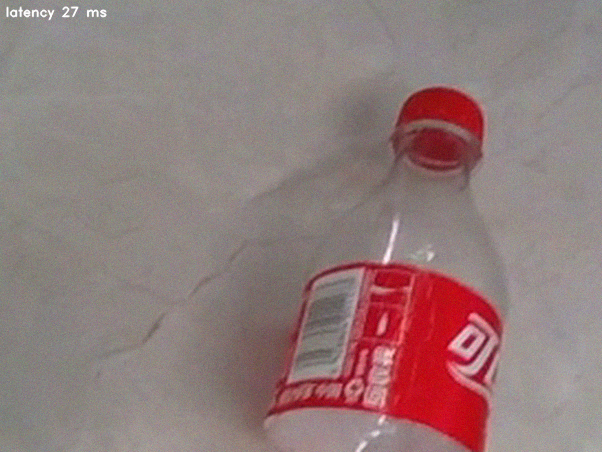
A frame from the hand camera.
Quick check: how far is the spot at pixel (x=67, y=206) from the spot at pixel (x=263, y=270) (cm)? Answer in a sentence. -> It's about 6.5 centimetres.
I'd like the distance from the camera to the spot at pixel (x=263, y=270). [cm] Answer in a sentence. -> The spot at pixel (x=263, y=270) sits about 28.7 centimetres away.
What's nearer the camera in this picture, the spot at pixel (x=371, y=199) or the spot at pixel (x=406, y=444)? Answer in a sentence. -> That's the spot at pixel (x=406, y=444).
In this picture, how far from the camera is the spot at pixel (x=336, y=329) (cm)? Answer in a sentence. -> I'd say 23.5 centimetres.
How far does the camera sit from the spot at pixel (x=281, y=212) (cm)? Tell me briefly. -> Maybe 30.0 centimetres.
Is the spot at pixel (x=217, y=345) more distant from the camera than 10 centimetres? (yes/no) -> Yes
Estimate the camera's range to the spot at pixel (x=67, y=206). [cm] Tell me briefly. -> Maybe 26.6 centimetres.
